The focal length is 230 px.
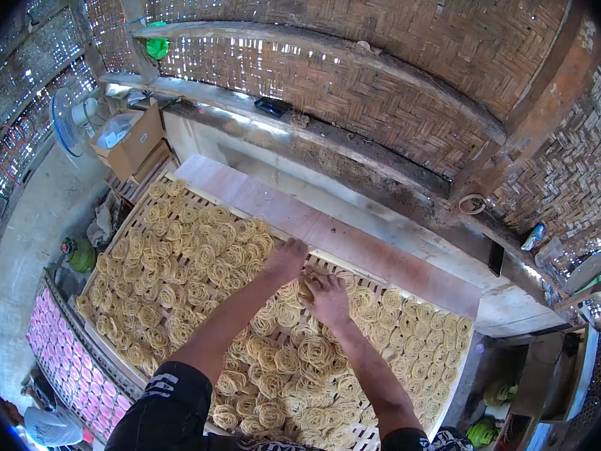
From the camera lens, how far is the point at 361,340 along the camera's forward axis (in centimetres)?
42.2

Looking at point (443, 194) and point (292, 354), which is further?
point (443, 194)

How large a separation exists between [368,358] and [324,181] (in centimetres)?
54.5

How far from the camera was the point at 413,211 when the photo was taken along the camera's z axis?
68.9cm

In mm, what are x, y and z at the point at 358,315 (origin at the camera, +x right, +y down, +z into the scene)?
(152, 238, 565)

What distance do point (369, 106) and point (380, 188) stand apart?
266mm

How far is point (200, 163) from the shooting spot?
0.747 metres

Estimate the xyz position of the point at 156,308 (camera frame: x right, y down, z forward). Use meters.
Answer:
(-0.394, 0.228, 0.514)

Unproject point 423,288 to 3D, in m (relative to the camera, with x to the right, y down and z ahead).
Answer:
(0.379, 0.195, 0.620)

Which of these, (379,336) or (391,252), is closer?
(379,336)

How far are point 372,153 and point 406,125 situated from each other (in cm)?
13.9

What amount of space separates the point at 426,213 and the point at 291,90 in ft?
1.926

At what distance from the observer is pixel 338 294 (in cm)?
49.6

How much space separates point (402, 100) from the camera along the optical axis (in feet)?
1.644

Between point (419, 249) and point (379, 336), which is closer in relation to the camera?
point (379, 336)

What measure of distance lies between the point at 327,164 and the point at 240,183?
28.9 cm

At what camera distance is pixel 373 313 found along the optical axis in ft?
1.875

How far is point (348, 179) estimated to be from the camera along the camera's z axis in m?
0.726

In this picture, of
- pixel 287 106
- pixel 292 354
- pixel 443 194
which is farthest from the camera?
pixel 287 106

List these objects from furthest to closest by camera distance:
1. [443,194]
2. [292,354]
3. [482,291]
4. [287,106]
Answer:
[482,291] > [287,106] > [443,194] > [292,354]

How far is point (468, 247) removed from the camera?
661mm

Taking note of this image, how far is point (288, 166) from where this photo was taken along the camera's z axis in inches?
30.01

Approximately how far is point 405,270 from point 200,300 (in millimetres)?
604
